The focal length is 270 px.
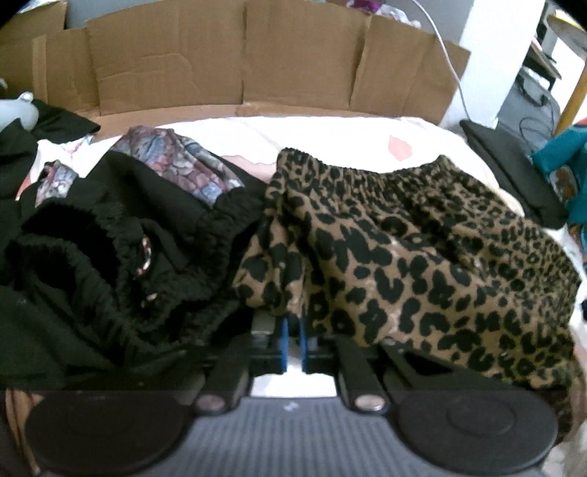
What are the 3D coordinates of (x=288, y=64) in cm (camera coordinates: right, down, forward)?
(0.0, -35.8, 40.9)

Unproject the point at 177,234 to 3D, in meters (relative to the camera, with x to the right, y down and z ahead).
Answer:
(-0.090, -0.018, 0.205)

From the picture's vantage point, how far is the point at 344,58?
0.399 m

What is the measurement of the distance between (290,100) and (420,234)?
390 mm

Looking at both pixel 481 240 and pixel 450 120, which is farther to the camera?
pixel 450 120

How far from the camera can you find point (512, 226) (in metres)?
0.274

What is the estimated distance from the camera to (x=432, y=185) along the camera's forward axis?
31.3cm

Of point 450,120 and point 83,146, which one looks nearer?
point 83,146

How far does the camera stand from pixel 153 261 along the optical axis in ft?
0.635

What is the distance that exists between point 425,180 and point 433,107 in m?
0.330

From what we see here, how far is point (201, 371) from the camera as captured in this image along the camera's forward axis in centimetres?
7.4

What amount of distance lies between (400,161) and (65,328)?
0.462 meters

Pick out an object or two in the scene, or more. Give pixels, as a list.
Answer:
- leopard skirt (422, 264)

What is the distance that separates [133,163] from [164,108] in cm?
31.5

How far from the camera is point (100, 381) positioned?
0.187ft

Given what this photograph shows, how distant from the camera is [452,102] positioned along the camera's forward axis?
46.2cm

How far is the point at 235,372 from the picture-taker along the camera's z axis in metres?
0.073
